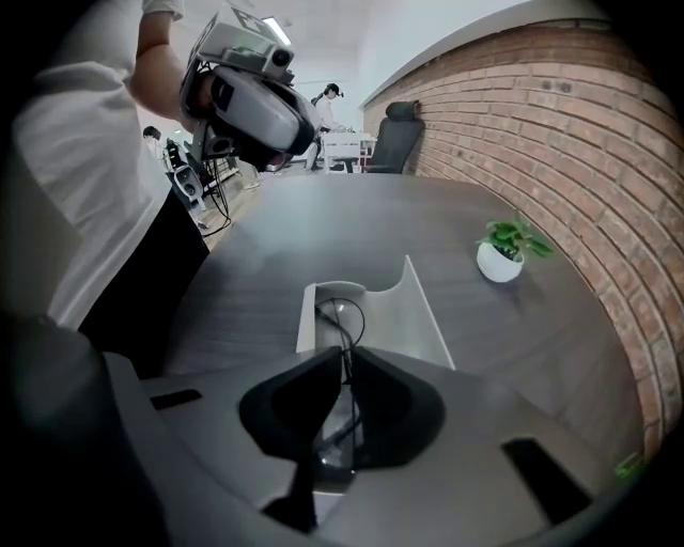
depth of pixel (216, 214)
2.205 meters.
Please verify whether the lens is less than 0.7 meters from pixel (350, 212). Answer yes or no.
Yes.
